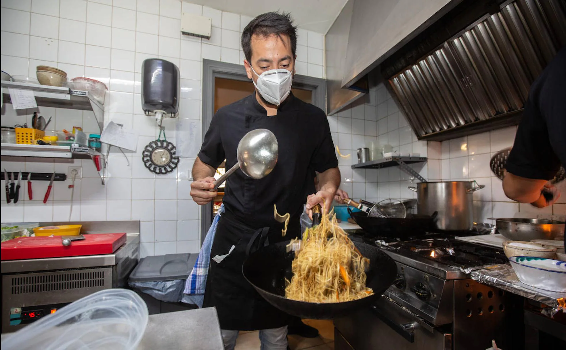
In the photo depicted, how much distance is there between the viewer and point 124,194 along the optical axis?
2.55 m

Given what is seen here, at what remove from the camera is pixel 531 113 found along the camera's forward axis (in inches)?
40.9

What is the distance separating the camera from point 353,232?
223 cm

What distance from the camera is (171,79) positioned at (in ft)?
7.95

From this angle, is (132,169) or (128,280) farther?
(132,169)

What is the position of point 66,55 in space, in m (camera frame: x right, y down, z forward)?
(-1.89, -1.04, 2.46)

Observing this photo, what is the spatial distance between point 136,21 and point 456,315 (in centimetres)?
329

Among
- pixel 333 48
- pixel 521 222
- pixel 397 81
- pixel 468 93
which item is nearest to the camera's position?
pixel 521 222

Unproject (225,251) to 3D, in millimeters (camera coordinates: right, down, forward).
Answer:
(-319, 421, 1561)

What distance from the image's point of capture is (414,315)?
1380 mm

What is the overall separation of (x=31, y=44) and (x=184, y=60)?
1231 millimetres

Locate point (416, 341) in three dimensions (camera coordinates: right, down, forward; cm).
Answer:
(66, 83, 140)

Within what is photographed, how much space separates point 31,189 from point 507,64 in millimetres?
3647

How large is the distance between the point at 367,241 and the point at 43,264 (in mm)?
2099

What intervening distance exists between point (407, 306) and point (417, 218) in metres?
0.62

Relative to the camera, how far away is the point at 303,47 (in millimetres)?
3225

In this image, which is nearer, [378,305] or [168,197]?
[378,305]

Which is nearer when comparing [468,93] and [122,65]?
[468,93]

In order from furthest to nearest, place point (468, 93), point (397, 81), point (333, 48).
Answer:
point (333, 48) → point (397, 81) → point (468, 93)

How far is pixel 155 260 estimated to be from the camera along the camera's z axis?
7.93ft

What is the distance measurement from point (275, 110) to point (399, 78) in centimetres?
144

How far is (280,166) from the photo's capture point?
61.2 inches

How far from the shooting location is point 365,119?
3.39 m
